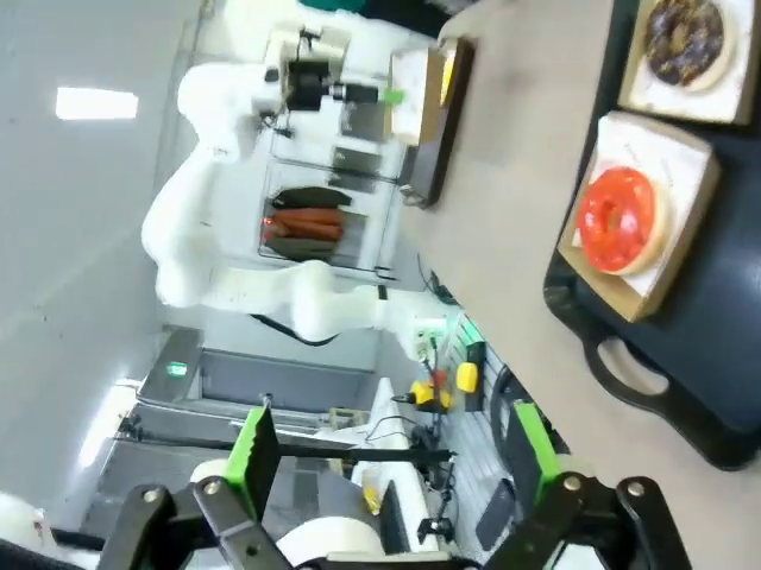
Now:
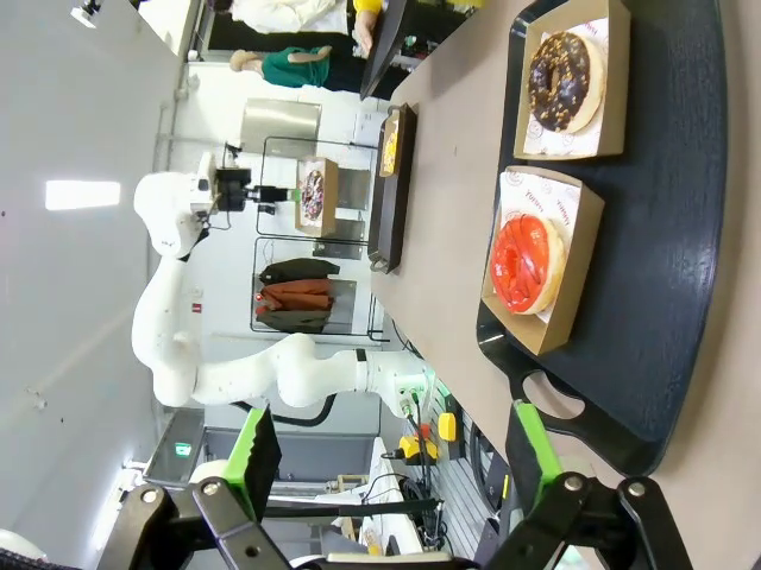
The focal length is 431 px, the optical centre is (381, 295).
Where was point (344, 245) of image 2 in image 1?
[358, 177]
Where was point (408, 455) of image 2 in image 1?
[420, 401]
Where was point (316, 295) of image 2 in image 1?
[327, 225]
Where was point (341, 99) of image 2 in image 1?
[375, 27]
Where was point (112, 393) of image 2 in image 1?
[111, 309]
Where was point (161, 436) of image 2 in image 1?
[157, 355]
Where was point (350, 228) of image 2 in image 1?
[365, 161]
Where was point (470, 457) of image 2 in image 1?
[489, 412]
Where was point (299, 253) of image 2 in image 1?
[312, 181]
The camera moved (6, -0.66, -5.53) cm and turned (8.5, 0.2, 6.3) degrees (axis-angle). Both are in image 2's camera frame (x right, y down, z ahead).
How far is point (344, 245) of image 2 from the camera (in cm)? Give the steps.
Match in image 1: (358, 177)
Lens distortion: small
With the camera's turn undone = (358, 177) rotated by (-8.5, -0.2, -6.3) degrees = (348, 247)
Parallax in x = 348 − 344 = 4 px, too small to triangulate
Depth by eye ≈ 439.7 cm
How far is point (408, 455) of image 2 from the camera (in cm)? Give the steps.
Match in image 1: (420, 401)
Lens distortion: too large to triangulate
Depth by eye ≈ 101.9 cm
